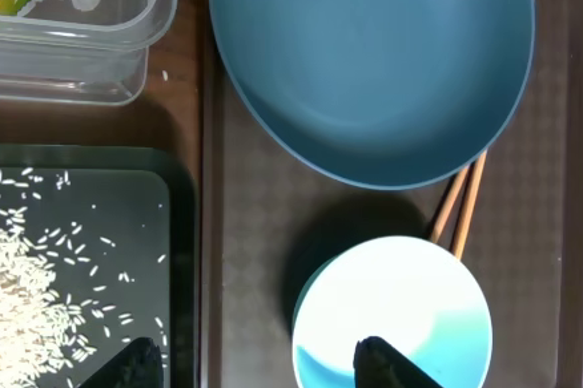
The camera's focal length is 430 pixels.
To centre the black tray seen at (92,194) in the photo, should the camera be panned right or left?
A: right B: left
B
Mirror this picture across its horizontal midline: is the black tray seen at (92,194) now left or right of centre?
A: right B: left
B
